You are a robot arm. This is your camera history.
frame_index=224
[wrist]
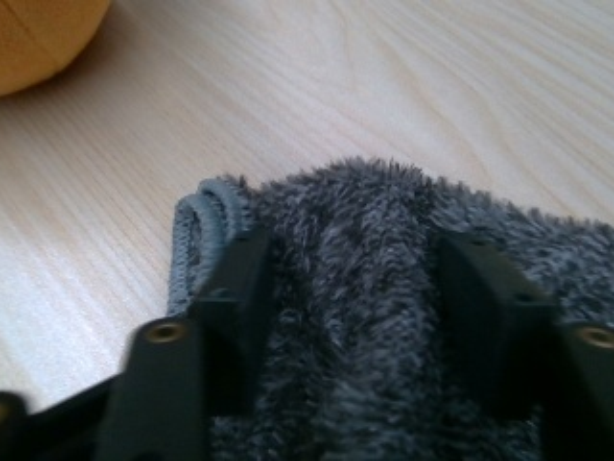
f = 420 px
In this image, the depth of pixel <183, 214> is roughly ten centimetres.
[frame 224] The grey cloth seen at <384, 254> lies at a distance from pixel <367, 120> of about six centimetres.
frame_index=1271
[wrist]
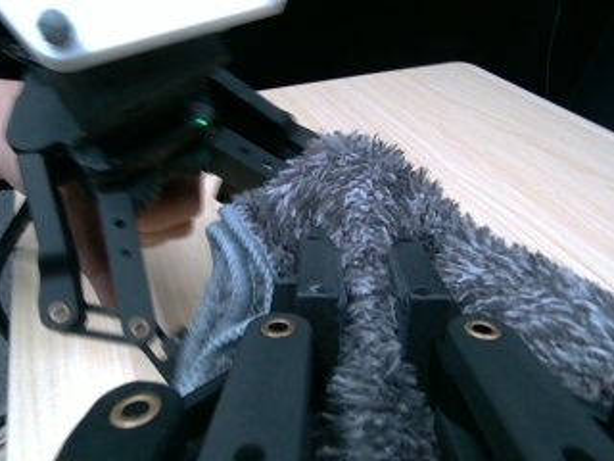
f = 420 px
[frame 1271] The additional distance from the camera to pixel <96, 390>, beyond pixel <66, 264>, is ten centimetres.
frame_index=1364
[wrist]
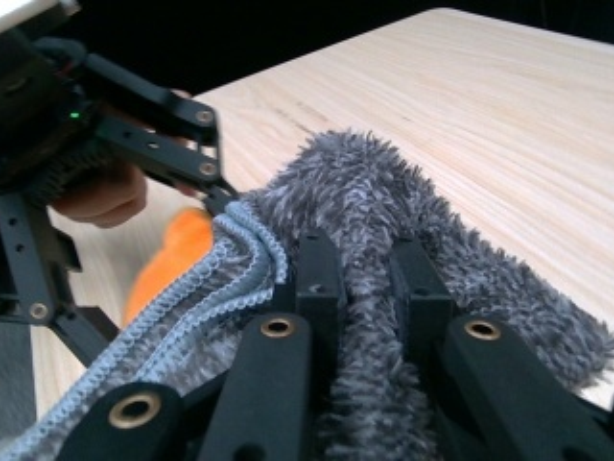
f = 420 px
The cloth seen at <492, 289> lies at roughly ten centimetres from the camera.
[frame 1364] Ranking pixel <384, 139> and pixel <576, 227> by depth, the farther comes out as pixel <384, 139>.
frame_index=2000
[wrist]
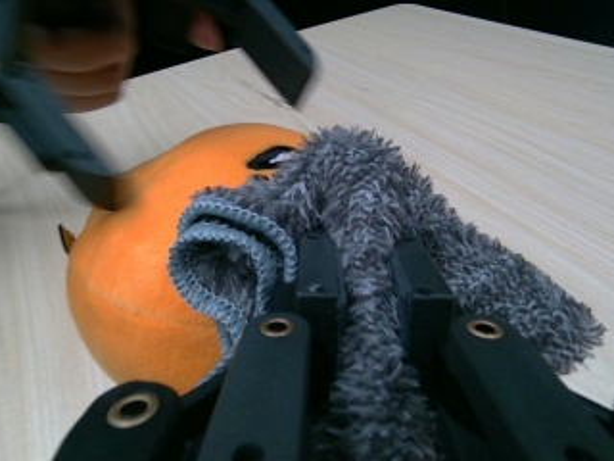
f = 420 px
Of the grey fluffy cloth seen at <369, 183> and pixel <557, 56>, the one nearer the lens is the grey fluffy cloth seen at <369, 183>.
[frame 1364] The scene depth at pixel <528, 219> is twenty-seven centimetres.
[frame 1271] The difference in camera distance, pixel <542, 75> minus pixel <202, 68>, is one hundred twenty centimetres.
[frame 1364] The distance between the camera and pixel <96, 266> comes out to thirty-one centimetres.
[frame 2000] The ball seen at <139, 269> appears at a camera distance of eleven centimetres.
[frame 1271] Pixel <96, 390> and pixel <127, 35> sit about nineteen centimetres from each other.
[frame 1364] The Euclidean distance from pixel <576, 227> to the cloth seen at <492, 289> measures twenty-one centimetres.
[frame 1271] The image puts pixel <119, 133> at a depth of thirteen centimetres.
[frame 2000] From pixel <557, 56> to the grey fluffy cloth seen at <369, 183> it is forty-three centimetres.
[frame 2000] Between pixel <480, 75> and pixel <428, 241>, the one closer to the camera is pixel <428, 241>.
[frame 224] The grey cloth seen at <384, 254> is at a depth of nine centimetres.
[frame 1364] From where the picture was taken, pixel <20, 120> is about fourteen centimetres away.
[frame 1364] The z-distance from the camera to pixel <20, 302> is fourteen centimetres.
